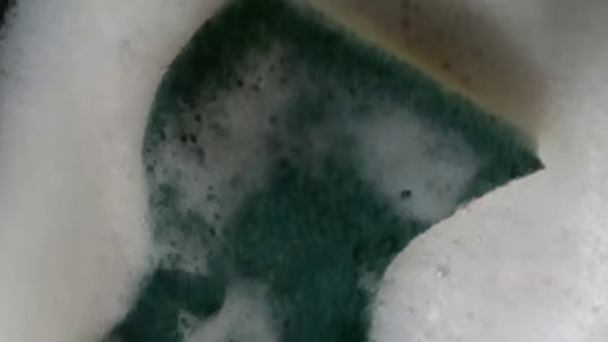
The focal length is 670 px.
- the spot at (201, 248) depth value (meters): 0.150
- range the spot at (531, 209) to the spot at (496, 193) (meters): 0.008
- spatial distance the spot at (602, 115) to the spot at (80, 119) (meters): 0.111
